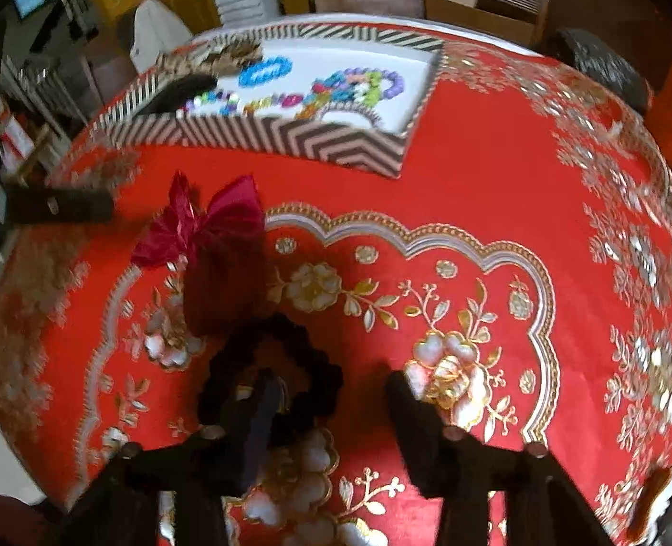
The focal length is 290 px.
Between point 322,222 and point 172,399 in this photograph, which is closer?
point 172,399

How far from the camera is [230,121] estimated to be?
0.18 meters

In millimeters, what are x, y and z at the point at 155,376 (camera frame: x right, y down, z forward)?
(-100, 55, 132)

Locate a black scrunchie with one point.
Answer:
(269, 362)

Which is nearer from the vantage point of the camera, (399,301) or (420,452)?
(420,452)

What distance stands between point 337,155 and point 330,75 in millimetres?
147

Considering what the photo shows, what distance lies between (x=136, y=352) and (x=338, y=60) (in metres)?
0.34

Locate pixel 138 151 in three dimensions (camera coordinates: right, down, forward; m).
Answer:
(-0.200, -0.131, 0.231)

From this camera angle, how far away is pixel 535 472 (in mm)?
50

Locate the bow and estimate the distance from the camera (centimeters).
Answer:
(203, 225), 14.5 centimeters

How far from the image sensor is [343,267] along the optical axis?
0.15 m

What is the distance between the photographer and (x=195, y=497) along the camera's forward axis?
0.154 feet

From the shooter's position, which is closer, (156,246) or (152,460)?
(152,460)

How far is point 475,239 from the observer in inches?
6.22

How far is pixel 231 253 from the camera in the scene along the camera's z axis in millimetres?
136

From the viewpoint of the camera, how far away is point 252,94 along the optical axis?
0.25 m

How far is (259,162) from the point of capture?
19.8 centimetres

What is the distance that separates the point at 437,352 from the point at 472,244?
0.07 metres

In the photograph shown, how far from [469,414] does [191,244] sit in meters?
0.17
